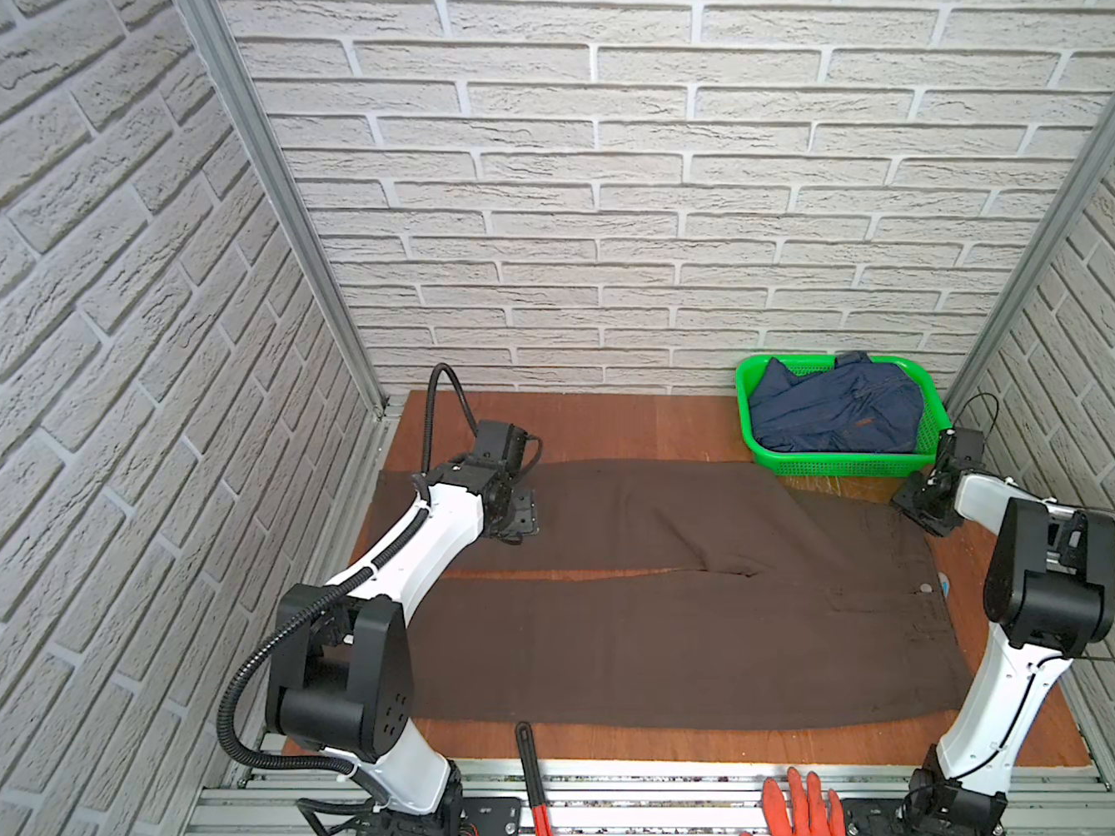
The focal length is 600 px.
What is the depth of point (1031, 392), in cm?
105.4
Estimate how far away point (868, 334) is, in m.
1.158
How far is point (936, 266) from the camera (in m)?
1.060
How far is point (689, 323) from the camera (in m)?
1.145
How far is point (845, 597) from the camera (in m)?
0.952
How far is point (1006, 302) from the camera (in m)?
1.076
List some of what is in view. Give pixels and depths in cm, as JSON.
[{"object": "navy blue trousers", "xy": [858, 405], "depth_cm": 114.7}]
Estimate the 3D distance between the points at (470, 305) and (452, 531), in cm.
64.7
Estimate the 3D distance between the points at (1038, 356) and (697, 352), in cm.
59.3
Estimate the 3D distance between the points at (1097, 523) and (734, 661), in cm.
49.7
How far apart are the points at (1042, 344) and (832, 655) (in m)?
0.641
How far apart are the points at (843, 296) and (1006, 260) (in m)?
0.275
